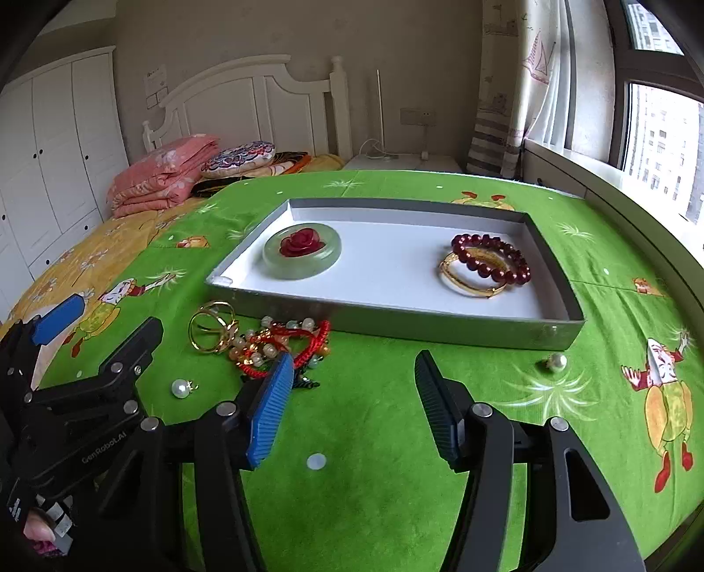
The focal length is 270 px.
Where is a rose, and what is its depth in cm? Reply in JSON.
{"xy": [304, 241], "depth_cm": 25.3}
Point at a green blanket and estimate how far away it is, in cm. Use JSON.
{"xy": [382, 505], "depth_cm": 10.4}
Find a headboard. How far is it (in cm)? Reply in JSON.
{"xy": [243, 100], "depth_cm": 117.3}
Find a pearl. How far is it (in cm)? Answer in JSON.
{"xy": [555, 362], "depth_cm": 14.3}
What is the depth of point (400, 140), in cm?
123.0
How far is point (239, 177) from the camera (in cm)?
99.0
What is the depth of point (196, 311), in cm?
22.2
